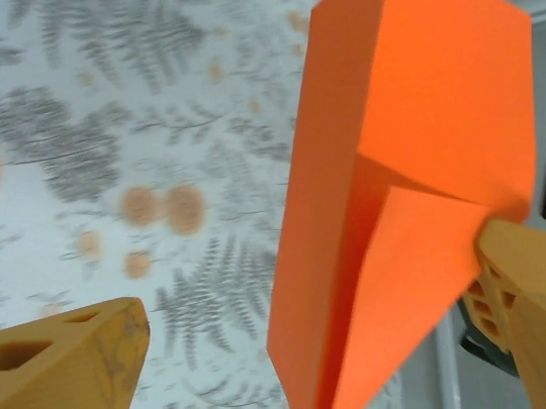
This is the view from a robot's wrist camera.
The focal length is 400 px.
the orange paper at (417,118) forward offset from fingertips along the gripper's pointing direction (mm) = 69
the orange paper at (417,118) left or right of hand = right
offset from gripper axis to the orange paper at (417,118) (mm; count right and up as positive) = [33, 25]
